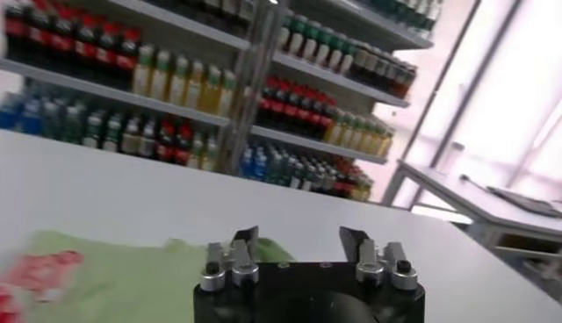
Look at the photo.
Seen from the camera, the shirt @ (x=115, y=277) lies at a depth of 30 centimetres.
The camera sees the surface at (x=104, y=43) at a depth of 114 centimetres.
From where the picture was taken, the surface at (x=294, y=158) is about 167 centimetres away.
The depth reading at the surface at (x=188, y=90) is 130 centimetres.
